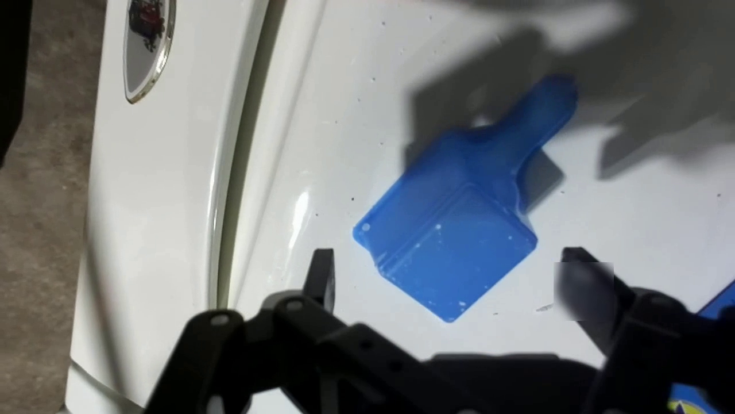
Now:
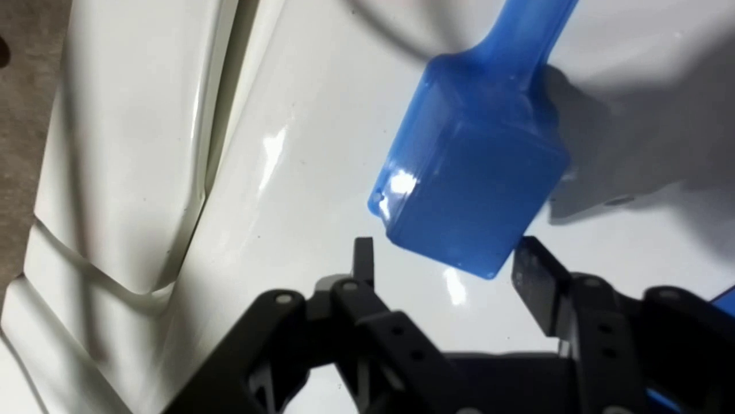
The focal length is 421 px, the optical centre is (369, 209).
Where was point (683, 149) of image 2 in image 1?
hidden
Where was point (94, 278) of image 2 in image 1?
[130, 409]
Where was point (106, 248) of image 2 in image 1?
[140, 386]
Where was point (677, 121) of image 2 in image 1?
hidden
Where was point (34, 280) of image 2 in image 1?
[76, 412]
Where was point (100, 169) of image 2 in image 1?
[127, 325]
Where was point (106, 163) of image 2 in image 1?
[132, 321]
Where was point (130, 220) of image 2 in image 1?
[159, 365]
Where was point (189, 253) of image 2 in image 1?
hidden
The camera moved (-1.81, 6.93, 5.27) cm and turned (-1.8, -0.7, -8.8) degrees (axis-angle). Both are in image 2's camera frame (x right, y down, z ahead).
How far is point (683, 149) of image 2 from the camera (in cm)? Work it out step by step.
Same point in image 1: hidden, so can't triangulate
Depth: about 18.3 cm
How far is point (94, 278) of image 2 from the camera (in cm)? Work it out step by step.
Same point in image 1: (130, 409)
Lens distortion: small
With the camera's turn undone = (130, 409) rotated by (1.8, 0.7, 8.8) degrees = (114, 354)
Disparity in y = 354 - 278 = 76 px
Pixels from centre = 354 - 209 = 145 px
Depth = (focal length * move down - pixels from centre * move ahead) / disparity = (421 * 6.93 - 145 * 5.27) / 76 = (2917.53 - 764.15) / 76 = 2153.38 / 76 = 28.3 cm
